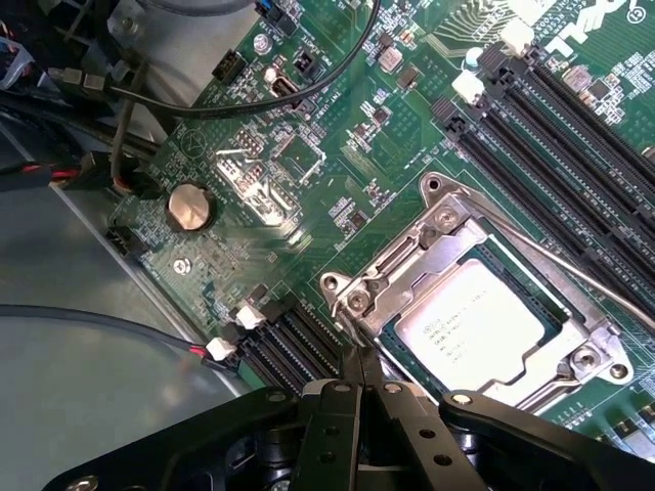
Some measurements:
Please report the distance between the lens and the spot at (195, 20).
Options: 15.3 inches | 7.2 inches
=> 7.2 inches
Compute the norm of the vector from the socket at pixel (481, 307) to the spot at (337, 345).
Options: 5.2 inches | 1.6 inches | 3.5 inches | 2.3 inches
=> 2.3 inches
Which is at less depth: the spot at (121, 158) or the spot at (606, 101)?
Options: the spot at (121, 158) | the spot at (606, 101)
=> the spot at (606, 101)
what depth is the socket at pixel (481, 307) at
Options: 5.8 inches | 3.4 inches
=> 5.8 inches
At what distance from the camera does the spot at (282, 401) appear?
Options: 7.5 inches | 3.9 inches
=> 3.9 inches
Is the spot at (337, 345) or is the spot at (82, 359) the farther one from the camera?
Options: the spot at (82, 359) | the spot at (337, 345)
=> the spot at (337, 345)
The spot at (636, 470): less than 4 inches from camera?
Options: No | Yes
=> Yes
